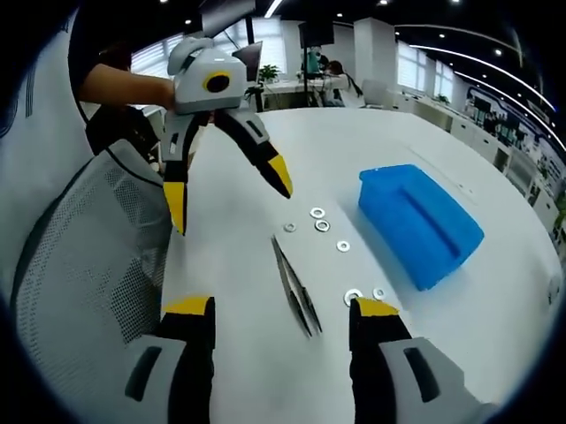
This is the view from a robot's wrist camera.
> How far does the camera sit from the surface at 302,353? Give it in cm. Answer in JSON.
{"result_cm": 12.7}
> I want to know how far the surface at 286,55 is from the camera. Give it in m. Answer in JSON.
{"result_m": 2.971}
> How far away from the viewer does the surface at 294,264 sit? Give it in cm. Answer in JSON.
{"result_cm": 19.5}
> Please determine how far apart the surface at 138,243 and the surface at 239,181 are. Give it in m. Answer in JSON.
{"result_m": 0.199}
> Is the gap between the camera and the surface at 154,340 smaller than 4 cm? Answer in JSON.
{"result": false}
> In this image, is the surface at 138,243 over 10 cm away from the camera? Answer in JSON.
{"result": true}
